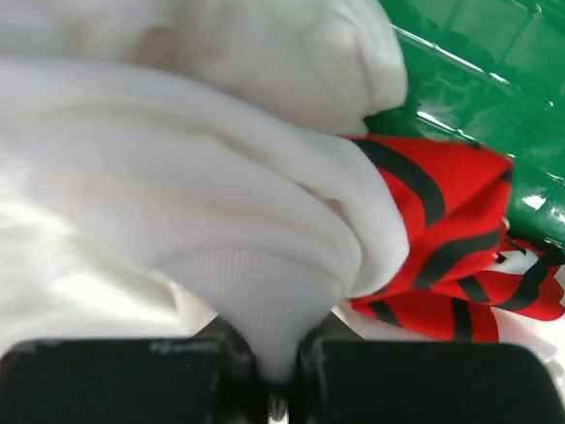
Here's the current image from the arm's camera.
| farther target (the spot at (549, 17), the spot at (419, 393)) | spot at (549, 17) |
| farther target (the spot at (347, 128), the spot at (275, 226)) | spot at (347, 128) |
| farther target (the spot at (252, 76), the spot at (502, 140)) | spot at (502, 140) |
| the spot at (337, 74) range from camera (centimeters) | 14.4 |
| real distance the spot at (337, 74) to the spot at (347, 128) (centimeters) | 2.0 |
